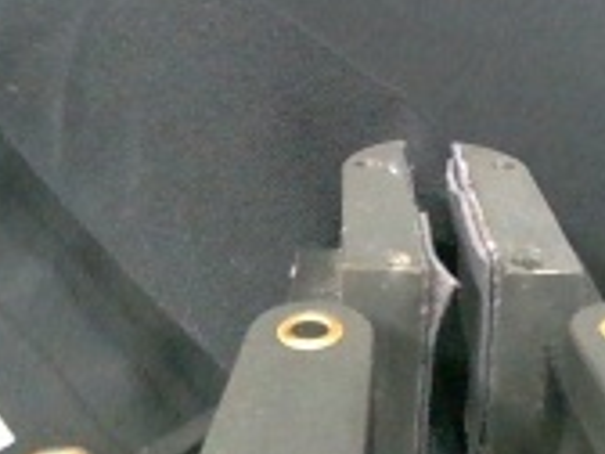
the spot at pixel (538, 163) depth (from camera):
7.0 inches
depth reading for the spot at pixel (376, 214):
3.6 inches
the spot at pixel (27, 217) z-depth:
8.2 inches
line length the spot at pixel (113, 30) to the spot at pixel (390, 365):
4.7 inches
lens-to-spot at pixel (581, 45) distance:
7.5 inches
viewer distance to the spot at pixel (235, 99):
6.3 inches
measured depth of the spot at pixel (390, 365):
3.2 inches
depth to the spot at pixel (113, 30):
6.8 inches
